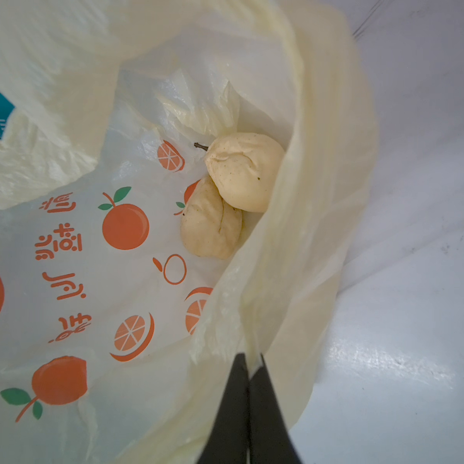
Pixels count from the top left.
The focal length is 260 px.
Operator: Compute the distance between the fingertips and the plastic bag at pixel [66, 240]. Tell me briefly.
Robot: roughly 21.4 centimetres
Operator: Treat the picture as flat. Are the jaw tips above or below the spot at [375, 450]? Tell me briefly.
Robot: The jaw tips appear above the spot at [375, 450] in the picture.
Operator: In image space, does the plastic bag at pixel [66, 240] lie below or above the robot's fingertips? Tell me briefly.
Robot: The plastic bag at pixel [66, 240] appears above the robot's fingertips in the camera image.
